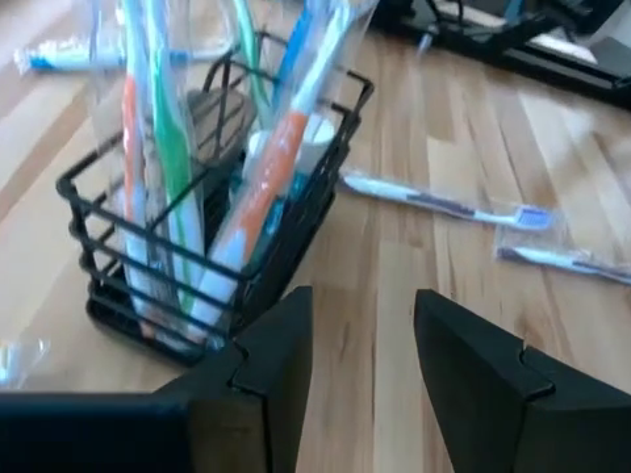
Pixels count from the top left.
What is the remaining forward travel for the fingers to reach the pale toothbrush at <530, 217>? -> 236 mm
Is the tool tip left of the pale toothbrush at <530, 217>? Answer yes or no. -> Yes
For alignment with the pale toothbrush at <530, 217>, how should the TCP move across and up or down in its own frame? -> 155 mm to the right; 45 mm down
